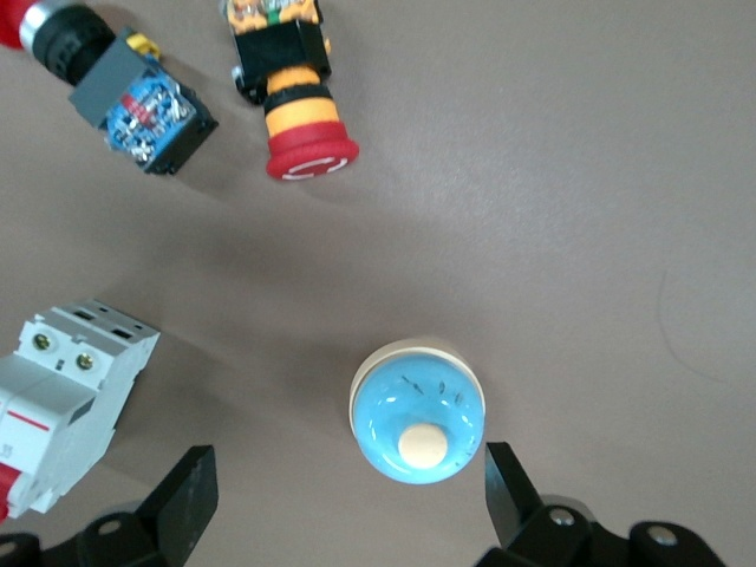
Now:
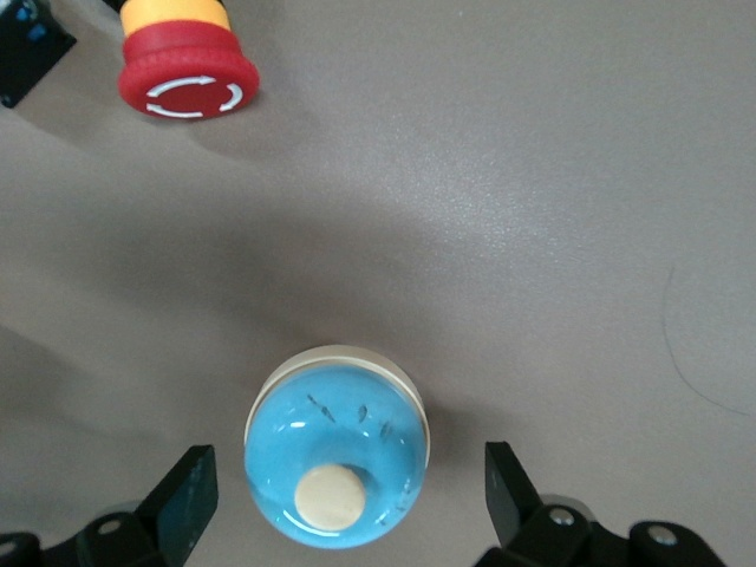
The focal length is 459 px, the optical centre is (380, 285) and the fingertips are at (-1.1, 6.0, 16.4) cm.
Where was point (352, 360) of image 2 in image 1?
[430, 350]
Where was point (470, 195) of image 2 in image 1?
[510, 224]
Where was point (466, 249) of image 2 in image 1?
[507, 264]
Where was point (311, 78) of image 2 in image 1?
[390, 142]
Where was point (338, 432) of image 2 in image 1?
[426, 401]
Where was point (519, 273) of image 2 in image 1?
[547, 281]
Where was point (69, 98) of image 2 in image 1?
[212, 165]
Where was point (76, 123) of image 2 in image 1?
[218, 182]
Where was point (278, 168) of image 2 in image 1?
[367, 209]
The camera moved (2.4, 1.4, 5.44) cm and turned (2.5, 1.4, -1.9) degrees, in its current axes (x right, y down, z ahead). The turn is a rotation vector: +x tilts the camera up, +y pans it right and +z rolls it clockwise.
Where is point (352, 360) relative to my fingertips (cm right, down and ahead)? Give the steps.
Match in image 1: (430, 350)
Lens distortion: small
With the camera's turn undone = (430, 350) rotated by (-2.5, -1.4, 1.9) degrees = (416, 372)
Shift in x = 416 - 352 = 64 px
Pixels from centre = 416 - 380 = 36 px
Depth = (focal length · move right - pixels from centre · move ahead) / shift = (459 · 2.4 - 36 · 5.44) / 64 = (1101.6 - 195.84) / 64 = 905.76 / 64 = 14.2 cm
Right of the camera = (x - centre x) · depth / focal length = (352 - 380) · 14.2 / 459 = -0.9 cm
Down from the camera = (y - centre y) · depth / focal length = (360 - 285) · 14.2 / 459 = 2.3 cm
Offset = (right, down, depth) - fingertips = (-0.9, 2.3, 14.2) - (-1.1, 6.0, 16.4) = (0.2, -3.7, -2.2) cm
Is that point where the fingertips would close? no
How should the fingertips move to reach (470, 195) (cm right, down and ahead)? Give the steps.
Match in image 1: (510, 224)
Lens distortion: small
With the camera's turn undone = (510, 224) rotated by (-2.5, -1.4, 1.9) degrees = (499, 249)
Shift in y = 249 - 195 = 54 px
Pixels from centre = 249 - 285 = -36 px
Depth = (focal length · move down - pixels from centre · move ahead) / shift = (459 · 1.4 - (-36) · 5.44) / 54 = (642.6 - (-195.84)) / 54 = 838.44 / 54 = 15.5 cm
Right of the camera = (x - centre x) · depth / focal length = (470 - 380) · 15.5 / 459 = 3.0 cm
Down from the camera = (y - centre y) · depth / focal length = (195 - 285) · 15.5 / 459 = -3.0 cm
Offset = (right, down, depth) - fingertips = (3.0, -3.0, 15.5) - (-1.1, 6.0, 16.4) = (4.1, -9.0, -0.9) cm
Is that point where the fingertips would close? no
